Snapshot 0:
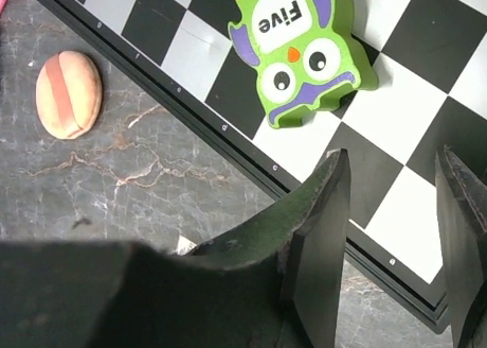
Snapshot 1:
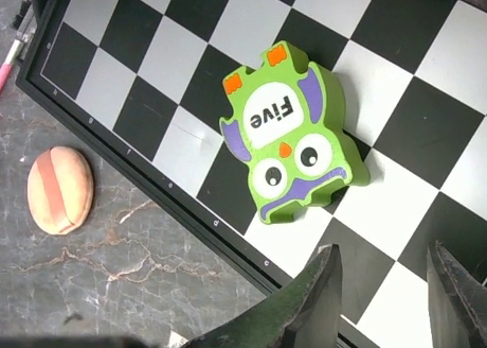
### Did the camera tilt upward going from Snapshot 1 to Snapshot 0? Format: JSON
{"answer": "no"}

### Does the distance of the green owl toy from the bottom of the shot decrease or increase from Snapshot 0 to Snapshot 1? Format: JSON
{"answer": "decrease"}

